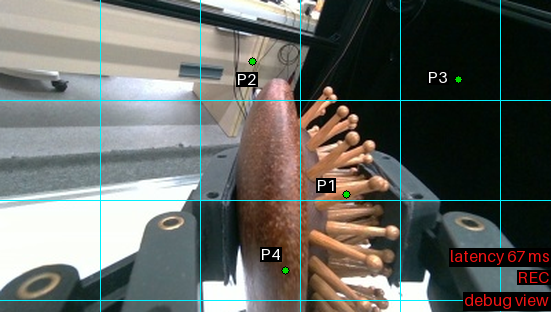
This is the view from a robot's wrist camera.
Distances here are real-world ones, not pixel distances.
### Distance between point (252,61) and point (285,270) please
My estimate is 150.9 centimeters.

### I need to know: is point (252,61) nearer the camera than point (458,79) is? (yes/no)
No

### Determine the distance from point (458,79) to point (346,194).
Somewhere around 125.5 centimeters.

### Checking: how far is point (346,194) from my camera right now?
Depth: 9.1 centimeters.

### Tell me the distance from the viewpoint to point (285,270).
Estimated at 6.9 centimeters.

